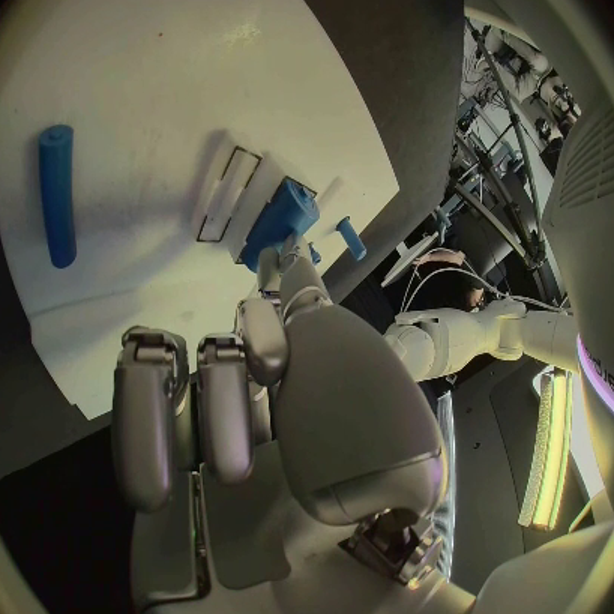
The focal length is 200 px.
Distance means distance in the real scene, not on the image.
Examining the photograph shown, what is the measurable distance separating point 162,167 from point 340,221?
20.0cm

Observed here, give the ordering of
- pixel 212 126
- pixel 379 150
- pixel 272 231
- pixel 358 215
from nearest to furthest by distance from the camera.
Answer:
pixel 212 126, pixel 272 231, pixel 379 150, pixel 358 215

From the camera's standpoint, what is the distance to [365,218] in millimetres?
292

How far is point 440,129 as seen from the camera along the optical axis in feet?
0.679

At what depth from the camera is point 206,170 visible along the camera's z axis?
9.5 centimetres

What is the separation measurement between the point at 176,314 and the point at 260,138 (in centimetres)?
15.2

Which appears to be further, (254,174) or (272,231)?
(272,231)

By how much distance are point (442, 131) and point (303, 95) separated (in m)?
0.253

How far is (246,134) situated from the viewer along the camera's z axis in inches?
3.71

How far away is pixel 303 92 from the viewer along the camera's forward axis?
9.2cm

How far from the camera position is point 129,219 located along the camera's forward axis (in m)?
0.081

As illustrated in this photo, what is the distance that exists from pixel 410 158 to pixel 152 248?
30.4 cm

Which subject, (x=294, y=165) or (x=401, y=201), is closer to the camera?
(x=294, y=165)

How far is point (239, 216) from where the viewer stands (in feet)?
0.404

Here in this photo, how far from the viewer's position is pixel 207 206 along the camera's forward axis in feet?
0.341

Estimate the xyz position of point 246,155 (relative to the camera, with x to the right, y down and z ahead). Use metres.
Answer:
(-0.031, -0.064, 0.093)

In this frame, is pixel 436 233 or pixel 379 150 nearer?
pixel 379 150

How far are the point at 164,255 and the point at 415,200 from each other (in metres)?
0.460

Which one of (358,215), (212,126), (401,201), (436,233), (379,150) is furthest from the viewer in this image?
(436,233)

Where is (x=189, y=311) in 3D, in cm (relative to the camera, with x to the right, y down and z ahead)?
(-12.1, 0.3, 18.8)

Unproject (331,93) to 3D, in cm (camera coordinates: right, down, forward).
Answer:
(1.6, -10.9, 10.2)

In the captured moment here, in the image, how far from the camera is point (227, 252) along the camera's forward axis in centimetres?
16.4

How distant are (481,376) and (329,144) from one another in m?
3.224
